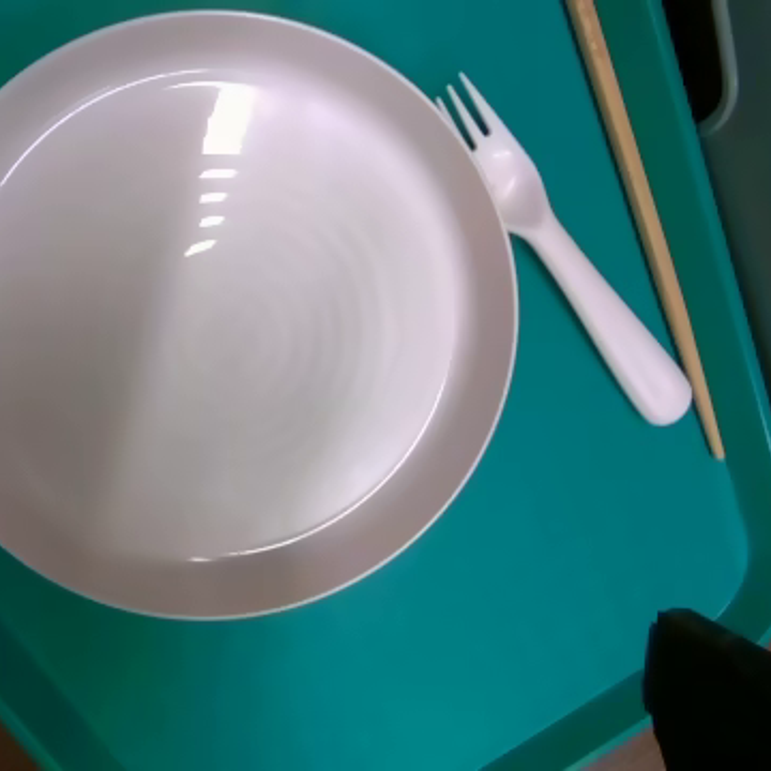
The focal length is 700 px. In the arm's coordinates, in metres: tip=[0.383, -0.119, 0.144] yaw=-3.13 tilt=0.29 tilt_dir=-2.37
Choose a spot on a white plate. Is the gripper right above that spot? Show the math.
White plate: at (208, 292)
Spot straight below the gripper: (220, 381)
Error right in the image ≈ -0.003 m
Error up in the image ≈ 0.029 m
Image right, in the arm's axes = (cos(yaw), sin(yaw)) = (cos(-3.13), sin(-3.13)) = (-1.000, -0.012)
Image up, in the arm's axes = (-sin(yaw), cos(yaw)) = (0.012, -1.000)
Move = error right × image right + error up × image up = -0.003 × (-1.000, -0.012) + 0.029 × (0.012, -1.000) = (0.003, -0.029) m
Target = tip + move = (0.383, -0.119) + (0.003, -0.029) = (0.386, -0.148) m
Length of the move = √(0.003² + (-0.029)²) = 0.029 m
Lined up (within 0.02 m)? 0.029 ≥ 0.02, so no
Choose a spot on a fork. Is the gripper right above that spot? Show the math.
Fork: at (641, 363)
Spot straight below the gripper: (220, 381)
Error right in the image ≈ 0.156 m
Error up in the image ≈ 0.001 m
Image right, in the arm's axes = (cos(yaw), sin(yaw)) = (cos(-3.13), sin(-3.13)) = (-1.000, -0.012)
Image up, in the arm's axes = (-sin(yaw), cos(yaw)) = (0.012, -1.000)
Move = error right × image right + error up × image up = 0.156 × (-1.000, -0.012) + 0.001 × (0.012, -1.000) = (-0.156, -0.003) m
Target = tip + move = (0.383, -0.119) + (-0.156, -0.003) = (0.227, -0.122) m
Length of the move = √((-0.156)² + (-0.003)²) = 0.156 m
Lined up (within 0.02 m)? 0.156 ≥ 0.02, so no
